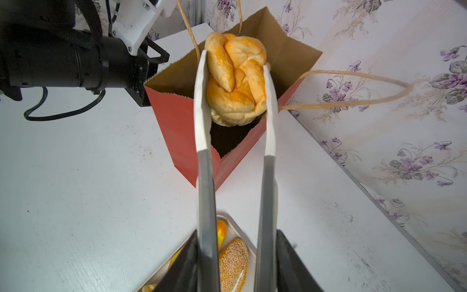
Q1. What's the approach-axis offset to the beige tray @ x=234, y=231 from the fingertips (centimeters)?
A1. 18.3

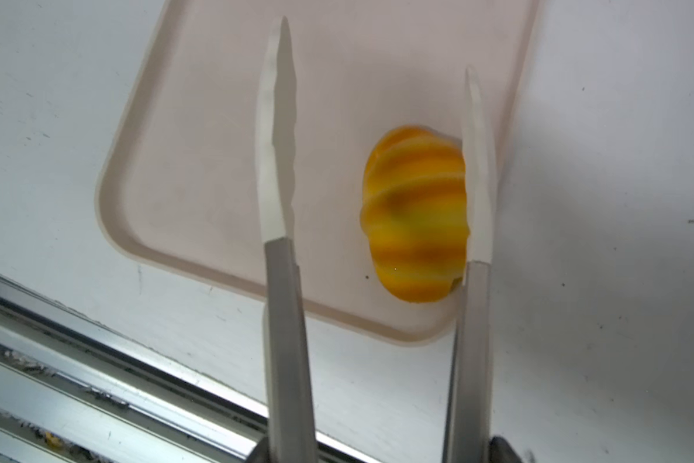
Q2. What's the approach-axis offset to the glossy yellow roll @ x=413, y=212 from the fingertips (centimeters)?
A2. 11.7

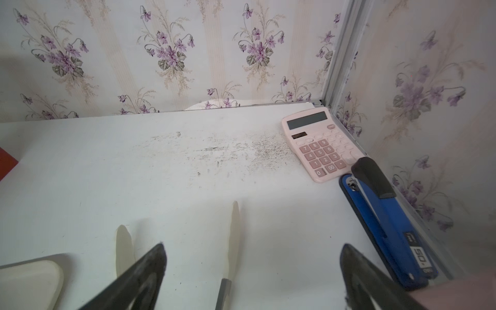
Q3. What's the approach-axis offset to the pink calculator @ x=326, y=151 from the fingertips (centimeters)?
A3. 24.2

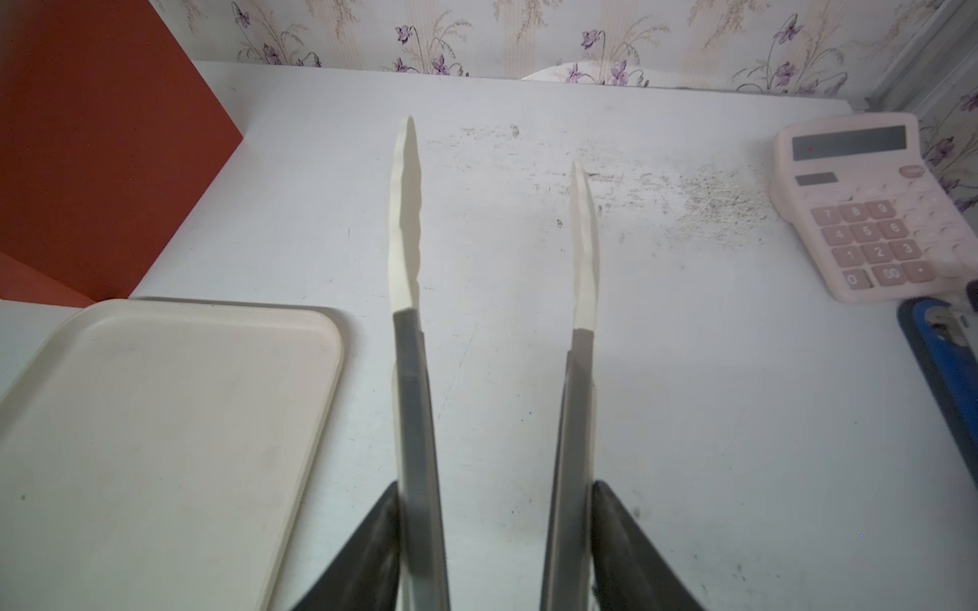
Q4. What's the approach-axis offset to the pink calculator @ x=891, y=243 from the fingertips (centimeters)?
A4. 19.1

